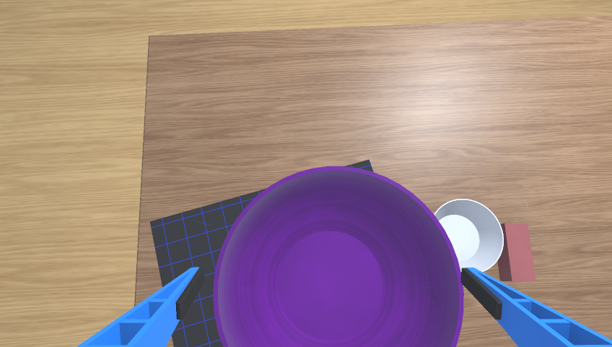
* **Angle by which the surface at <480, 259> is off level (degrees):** 64
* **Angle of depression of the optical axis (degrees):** 75
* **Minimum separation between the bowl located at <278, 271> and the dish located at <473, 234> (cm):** 2.3
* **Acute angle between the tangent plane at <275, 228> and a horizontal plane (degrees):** 53
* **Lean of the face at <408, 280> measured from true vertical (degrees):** 40
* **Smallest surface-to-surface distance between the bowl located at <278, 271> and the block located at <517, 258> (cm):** 9.9
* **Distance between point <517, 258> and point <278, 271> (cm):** 26.7
